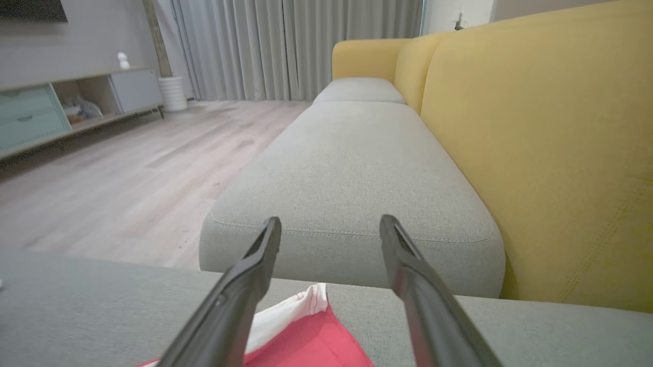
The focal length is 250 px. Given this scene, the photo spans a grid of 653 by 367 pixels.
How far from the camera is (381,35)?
2.852m

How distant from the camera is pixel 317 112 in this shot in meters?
1.087

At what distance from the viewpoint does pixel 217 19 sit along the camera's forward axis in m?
2.942

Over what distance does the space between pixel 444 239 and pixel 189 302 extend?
0.368 m

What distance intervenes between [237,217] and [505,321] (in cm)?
41.3

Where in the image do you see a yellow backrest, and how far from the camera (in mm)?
(535,153), 413 mm

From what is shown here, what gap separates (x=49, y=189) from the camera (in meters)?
1.309

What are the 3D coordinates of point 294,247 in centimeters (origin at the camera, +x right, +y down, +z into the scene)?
(-5.7, 7.6, 43.4)

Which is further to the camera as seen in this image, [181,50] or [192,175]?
[181,50]

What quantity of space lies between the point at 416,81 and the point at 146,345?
1.491 metres

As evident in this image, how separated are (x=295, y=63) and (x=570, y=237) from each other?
3375 millimetres

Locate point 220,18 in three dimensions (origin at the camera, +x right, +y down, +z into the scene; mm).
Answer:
(-1272, -2212, 2937)

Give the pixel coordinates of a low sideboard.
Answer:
(30, 118)

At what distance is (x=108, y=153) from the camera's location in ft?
5.711

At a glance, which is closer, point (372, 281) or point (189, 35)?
point (372, 281)

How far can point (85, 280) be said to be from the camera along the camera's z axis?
0.288m

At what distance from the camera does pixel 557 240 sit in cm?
36.3

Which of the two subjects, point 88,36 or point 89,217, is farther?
point 88,36

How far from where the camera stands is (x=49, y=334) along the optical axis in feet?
0.724
